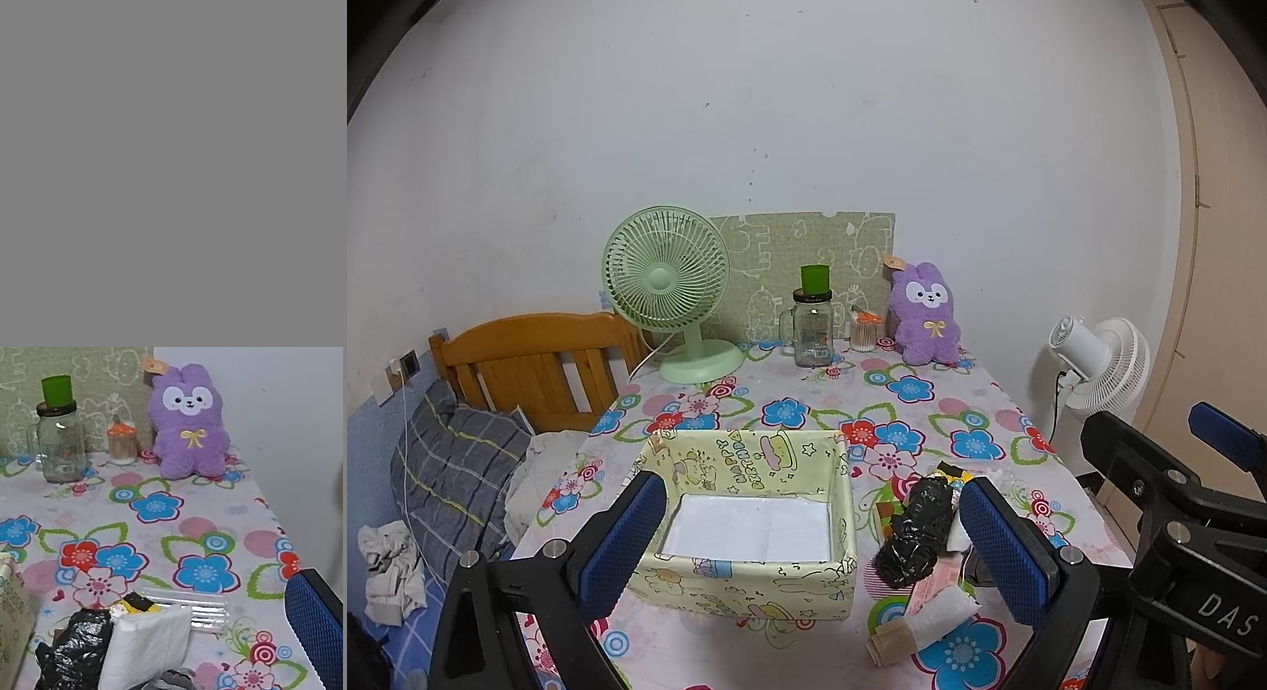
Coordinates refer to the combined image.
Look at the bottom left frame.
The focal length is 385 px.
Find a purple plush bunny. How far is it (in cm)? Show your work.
Location: (191, 425)
Endpoints: (152, 428), (222, 417)
Apparent size = √((222 − 152)² + (428 − 417)²) = 71 px
Physical size ≈ 13.0 cm
Distance = focal length × physical size / apparent size = 385 × 13.0 / 71 = 70.5 cm
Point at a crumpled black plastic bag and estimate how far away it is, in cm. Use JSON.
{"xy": [73, 665], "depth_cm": 27.9}
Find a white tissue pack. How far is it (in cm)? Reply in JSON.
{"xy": [145, 644], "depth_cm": 27.6}
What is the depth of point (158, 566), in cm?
47.1
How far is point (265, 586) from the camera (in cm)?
41.5
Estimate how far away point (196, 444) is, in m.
0.66
